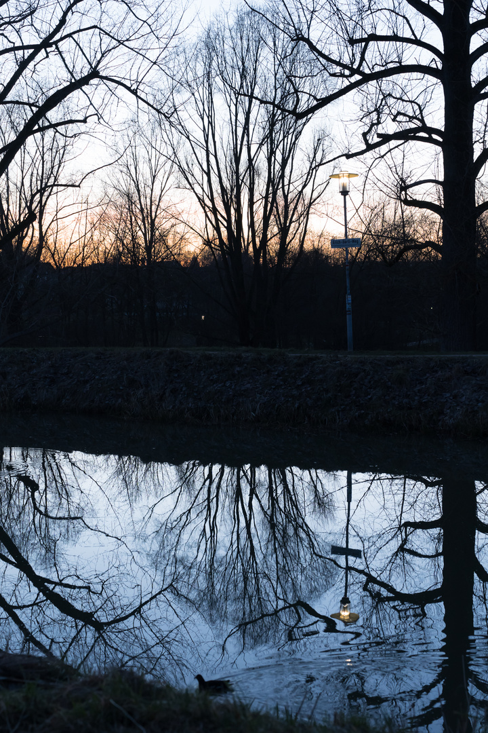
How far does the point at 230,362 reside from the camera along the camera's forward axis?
1639 cm

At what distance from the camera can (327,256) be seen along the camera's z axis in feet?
122

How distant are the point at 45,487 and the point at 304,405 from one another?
20.9 feet

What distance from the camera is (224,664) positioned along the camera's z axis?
4344 millimetres

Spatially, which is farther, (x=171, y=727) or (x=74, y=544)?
(x=74, y=544)

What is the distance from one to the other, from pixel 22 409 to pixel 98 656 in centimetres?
1398

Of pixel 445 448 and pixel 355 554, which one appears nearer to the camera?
pixel 355 554

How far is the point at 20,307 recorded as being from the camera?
2089 centimetres

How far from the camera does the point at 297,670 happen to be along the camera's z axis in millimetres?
4145

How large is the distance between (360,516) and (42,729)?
237 inches

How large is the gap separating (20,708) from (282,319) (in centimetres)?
2934

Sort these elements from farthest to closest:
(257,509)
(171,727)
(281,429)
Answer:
(281,429) > (257,509) > (171,727)

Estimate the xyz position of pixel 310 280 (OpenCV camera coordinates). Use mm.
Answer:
(3412, -4382, 34969)

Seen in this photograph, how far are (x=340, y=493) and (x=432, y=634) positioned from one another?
15.6 feet

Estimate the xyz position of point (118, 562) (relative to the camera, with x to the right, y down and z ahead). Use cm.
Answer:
(-117, 183, 639)

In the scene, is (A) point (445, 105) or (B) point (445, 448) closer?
(B) point (445, 448)

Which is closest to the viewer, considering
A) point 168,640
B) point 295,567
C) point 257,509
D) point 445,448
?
point 168,640

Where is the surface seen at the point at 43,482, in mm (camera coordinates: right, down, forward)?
(-2928, 1684, 9969)

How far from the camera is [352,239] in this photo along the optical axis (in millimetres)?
17109

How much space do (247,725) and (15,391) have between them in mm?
16382

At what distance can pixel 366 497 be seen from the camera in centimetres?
920

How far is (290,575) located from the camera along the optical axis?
612cm

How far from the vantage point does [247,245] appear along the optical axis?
24906 mm
